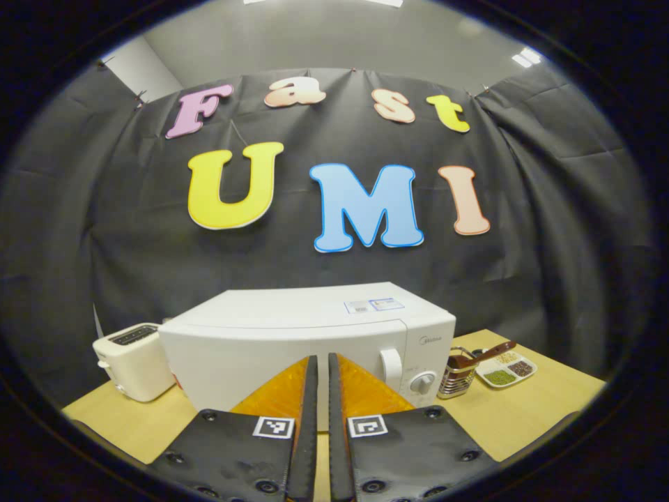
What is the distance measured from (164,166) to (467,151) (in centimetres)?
129.2

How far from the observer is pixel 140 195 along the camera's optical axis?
0.593 m

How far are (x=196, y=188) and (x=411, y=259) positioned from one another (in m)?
0.781

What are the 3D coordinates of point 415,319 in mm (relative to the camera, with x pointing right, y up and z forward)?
(110, -104, 273)

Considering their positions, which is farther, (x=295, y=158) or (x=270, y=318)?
(x=295, y=158)

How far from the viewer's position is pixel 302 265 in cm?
66.4

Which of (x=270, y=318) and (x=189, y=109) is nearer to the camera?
(x=270, y=318)

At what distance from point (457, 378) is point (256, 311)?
0.439 meters

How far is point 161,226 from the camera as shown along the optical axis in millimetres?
599

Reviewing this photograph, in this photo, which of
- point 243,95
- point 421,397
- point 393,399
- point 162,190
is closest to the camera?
point 393,399

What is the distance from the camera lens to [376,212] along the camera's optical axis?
0.707 metres

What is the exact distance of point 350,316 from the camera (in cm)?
30.7

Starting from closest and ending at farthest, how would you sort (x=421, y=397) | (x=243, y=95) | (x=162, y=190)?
1. (x=421, y=397)
2. (x=162, y=190)
3. (x=243, y=95)

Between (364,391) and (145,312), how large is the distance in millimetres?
871

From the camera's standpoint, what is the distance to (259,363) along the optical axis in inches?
9.29

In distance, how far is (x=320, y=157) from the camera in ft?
2.317

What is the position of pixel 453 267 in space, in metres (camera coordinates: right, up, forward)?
(0.428, -0.065, 0.719)

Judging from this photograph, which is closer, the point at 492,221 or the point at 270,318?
the point at 270,318

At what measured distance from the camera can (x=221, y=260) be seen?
0.627 metres

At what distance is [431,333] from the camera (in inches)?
10.35

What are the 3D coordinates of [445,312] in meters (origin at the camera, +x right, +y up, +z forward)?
(0.166, -0.101, 0.290)

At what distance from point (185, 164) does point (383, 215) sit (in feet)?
2.484

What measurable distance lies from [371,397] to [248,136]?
890mm
